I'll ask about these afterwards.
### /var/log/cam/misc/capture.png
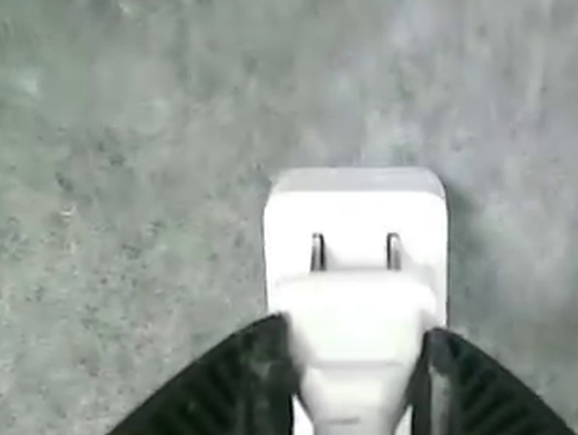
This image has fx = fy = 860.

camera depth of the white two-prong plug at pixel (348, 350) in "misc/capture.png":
13 centimeters.
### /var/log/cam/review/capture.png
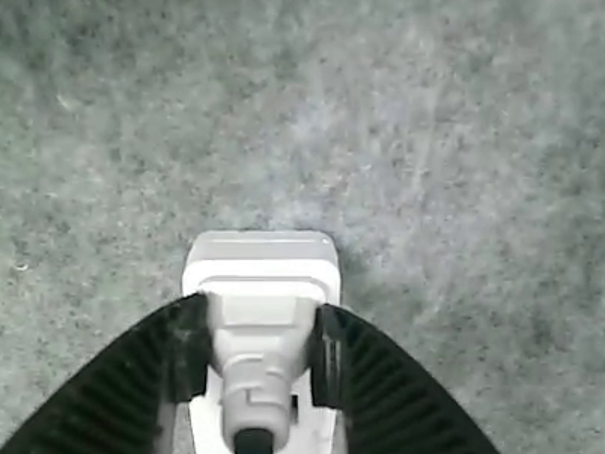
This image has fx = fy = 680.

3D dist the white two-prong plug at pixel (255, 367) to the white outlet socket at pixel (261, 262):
2 centimeters.
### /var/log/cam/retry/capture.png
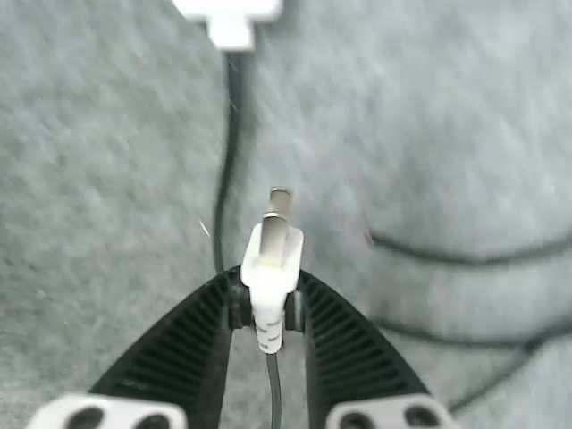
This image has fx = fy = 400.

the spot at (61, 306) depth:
16 centimeters.
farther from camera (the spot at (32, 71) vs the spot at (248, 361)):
The spot at (248, 361).
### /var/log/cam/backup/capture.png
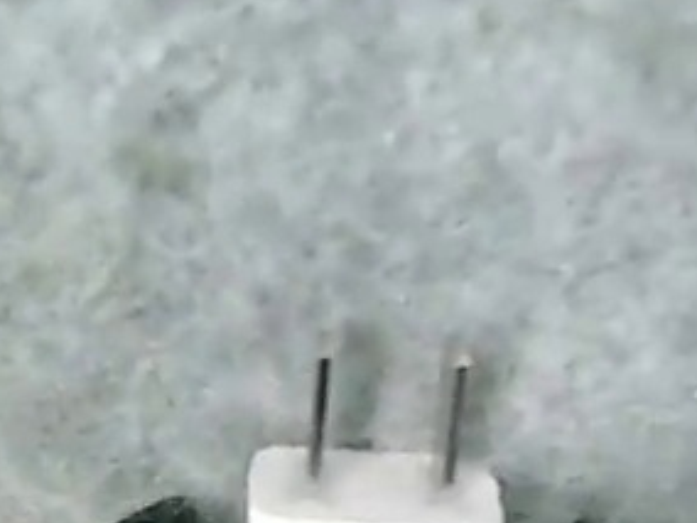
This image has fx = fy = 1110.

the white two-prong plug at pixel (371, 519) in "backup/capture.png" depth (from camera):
12 centimeters.
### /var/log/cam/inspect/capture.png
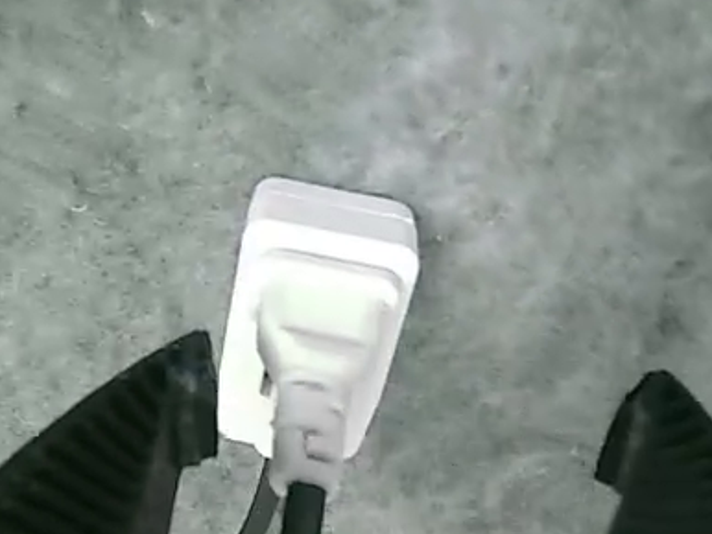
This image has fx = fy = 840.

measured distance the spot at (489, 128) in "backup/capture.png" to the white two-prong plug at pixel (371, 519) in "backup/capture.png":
4 centimeters.
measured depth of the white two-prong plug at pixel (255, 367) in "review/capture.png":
12 centimeters.
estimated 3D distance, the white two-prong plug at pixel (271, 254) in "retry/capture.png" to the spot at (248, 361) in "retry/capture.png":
10 centimeters.
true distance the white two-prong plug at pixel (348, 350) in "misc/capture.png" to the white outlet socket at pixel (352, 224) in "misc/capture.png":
2 centimeters.
